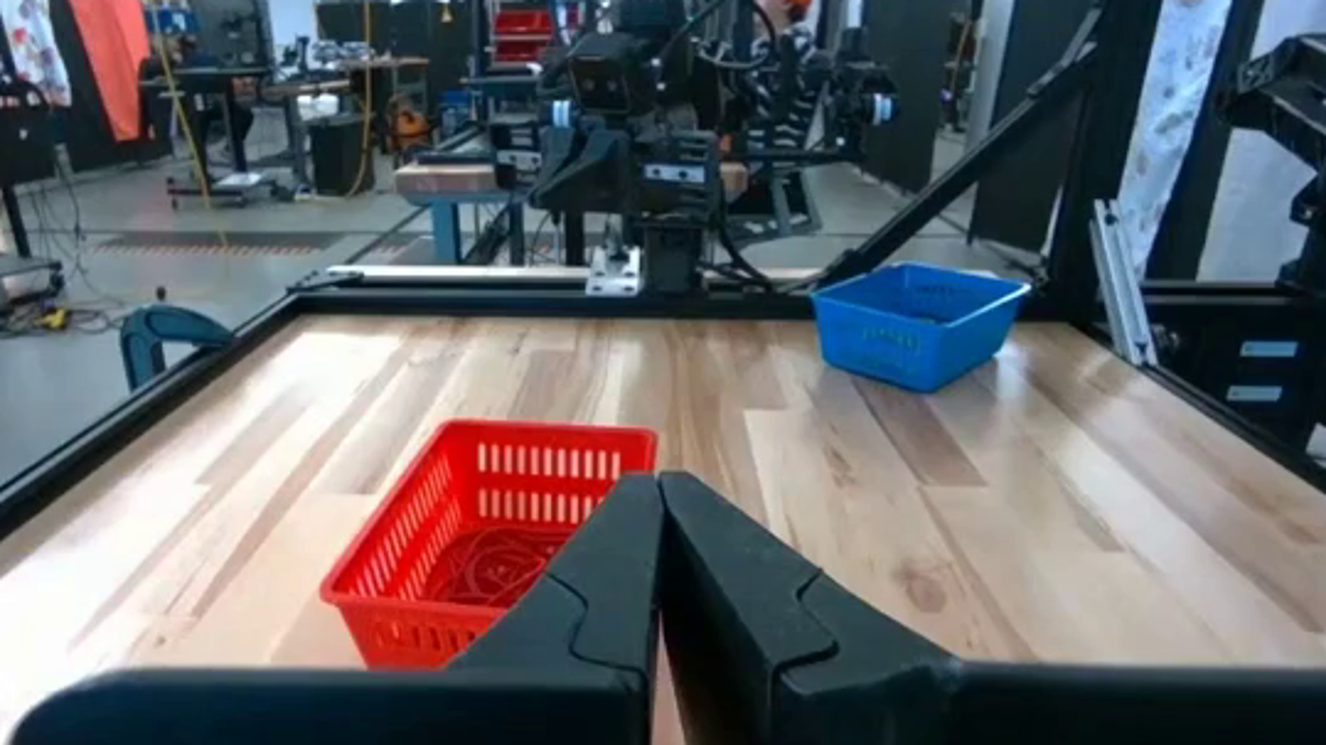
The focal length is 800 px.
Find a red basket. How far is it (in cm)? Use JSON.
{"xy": [505, 480], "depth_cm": 41.5}
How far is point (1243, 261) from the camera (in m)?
2.603
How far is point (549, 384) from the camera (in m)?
0.608
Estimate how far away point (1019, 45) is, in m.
3.477
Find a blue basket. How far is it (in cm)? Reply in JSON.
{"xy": [906, 342], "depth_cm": 57.2}
